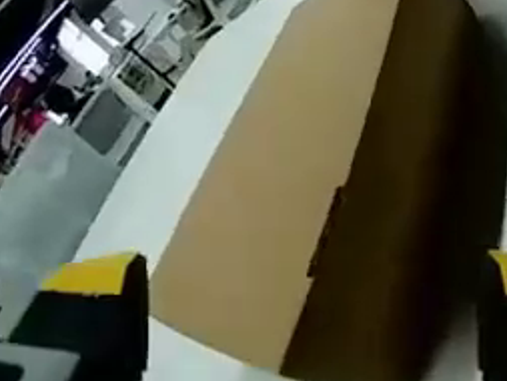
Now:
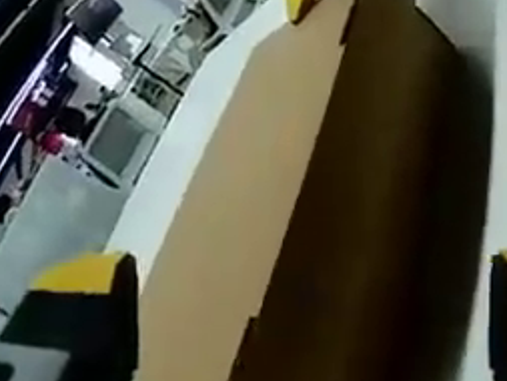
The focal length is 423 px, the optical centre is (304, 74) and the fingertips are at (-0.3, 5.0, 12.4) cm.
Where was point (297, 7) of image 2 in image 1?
out of view
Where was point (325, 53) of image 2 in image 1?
[376, 4]
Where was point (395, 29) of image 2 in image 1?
out of view
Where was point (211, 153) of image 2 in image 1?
[251, 100]
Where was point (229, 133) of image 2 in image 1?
[272, 80]
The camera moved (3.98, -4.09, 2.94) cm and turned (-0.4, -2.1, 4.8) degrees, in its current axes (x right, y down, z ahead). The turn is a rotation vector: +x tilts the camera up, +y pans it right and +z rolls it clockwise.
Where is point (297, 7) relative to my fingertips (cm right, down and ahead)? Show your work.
Same point in image 1: out of view, so can't triangulate
Depth ~ 29.5 cm
Right of the camera = (x - centre x) * depth / focal length = (297 - 304) * 29.5 / 423 = -0.5 cm
Down from the camera = (y - centre y) * depth / focal length = (7 - 74) * 29.5 / 423 = -4.7 cm
Offset = (right, down, depth) - fingertips = (-0.5, -4.7, 29.5) - (-0.3, 5.0, 12.4) = (-0.2, -9.7, 17.1) cm
Between the fingers? no
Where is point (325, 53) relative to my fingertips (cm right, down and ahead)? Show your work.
Same point in image 1: (376, 4)
Lens distortion: small
Without the rotation = (376, 4) rotated by (0.4, 2.1, -4.8) degrees = (386, -6)
Shift in x = 386 - 325 = 61 px
Pixels from centre = 386 - 304 = 82 px
Depth = (focal length * move right - pixels from centre * move ahead) / shift = (423 * 3.98 - 82 * 2.94) / 61 = (1683.54 - 241.08) / 61 = 1442.46 / 61 = 23.6 cm
Right of the camera = (x - centre x) * depth / focal length = (325 - 304) * 23.6 / 423 = 1.2 cm
Down from the camera = (y - centre y) * depth / focal length = (53 - 74) * 23.6 / 423 = -1.2 cm
Offset = (right, down, depth) - fingertips = (1.2, -1.2, 23.6) - (-0.3, 5.0, 12.4) = (1.5, -6.2, 11.2) cm
Between the fingers? no
